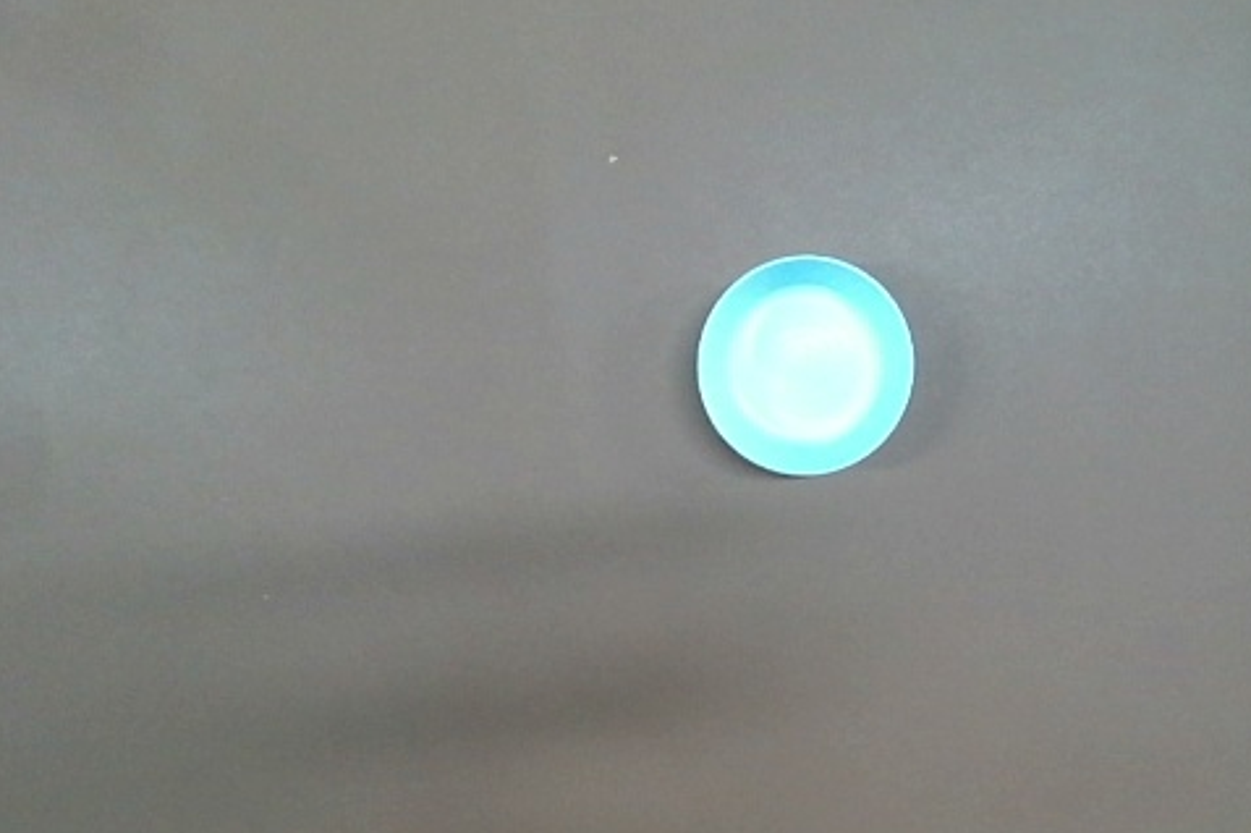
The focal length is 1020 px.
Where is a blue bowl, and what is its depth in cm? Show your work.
Position in the image: (804, 349)
Edge pixels: (806, 255), (806, 475)
Apparent span = 475 - 255 = 220 px
Actual span ≈ 12.2 cm
Depth = focal length * actual span / apparent span = 1020 * 12.2 / 220 = 56.6 cm
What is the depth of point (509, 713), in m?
0.650
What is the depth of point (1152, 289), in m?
0.579
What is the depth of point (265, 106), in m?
0.578
